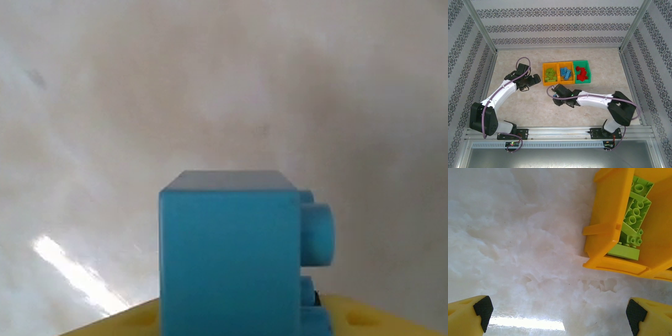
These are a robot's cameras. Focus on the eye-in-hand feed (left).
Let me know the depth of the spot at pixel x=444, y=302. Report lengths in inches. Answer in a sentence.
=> The spot at pixel x=444, y=302 sits 5.4 in from the camera.
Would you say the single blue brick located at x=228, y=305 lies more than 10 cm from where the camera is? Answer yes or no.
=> no
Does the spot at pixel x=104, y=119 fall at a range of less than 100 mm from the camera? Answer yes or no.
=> no
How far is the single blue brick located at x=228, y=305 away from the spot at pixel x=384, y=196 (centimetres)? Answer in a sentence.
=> Going straight from the single blue brick located at x=228, y=305 to the spot at pixel x=384, y=196 covers 8.6 cm.
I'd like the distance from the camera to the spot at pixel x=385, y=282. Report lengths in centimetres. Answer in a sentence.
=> The range from the camera to the spot at pixel x=385, y=282 is 13.9 cm.
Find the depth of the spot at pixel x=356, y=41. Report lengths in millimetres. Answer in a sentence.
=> The spot at pixel x=356, y=41 lies at roughly 143 mm from the camera.
